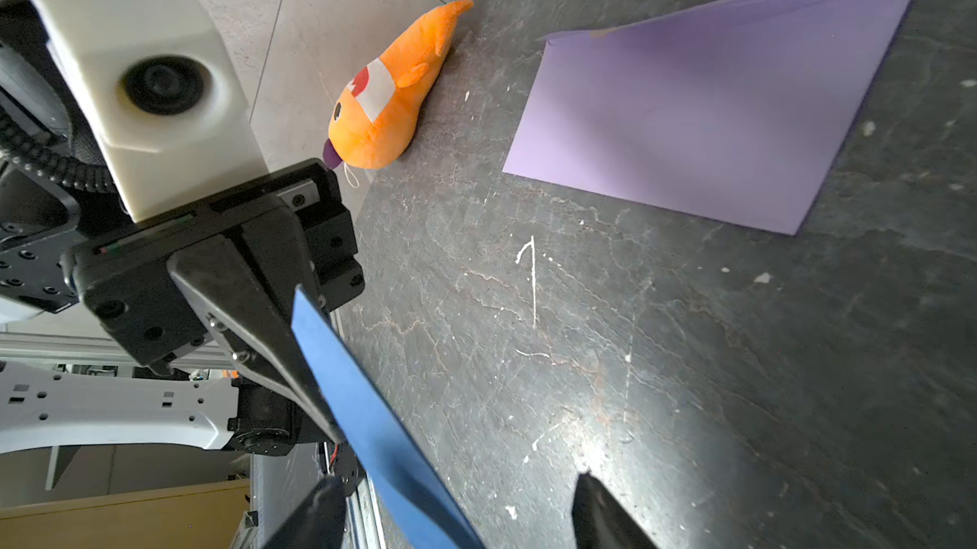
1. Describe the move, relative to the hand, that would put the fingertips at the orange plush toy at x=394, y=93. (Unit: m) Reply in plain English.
0.085 metres to the left, 0.073 metres up and 0.423 metres forward to reach the orange plush toy at x=394, y=93.
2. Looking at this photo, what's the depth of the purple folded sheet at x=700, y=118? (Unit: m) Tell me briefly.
Approximately 0.213 metres.
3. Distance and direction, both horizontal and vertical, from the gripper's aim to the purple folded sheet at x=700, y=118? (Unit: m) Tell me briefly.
I'd say 0.134 metres to the right and 0.069 metres up.
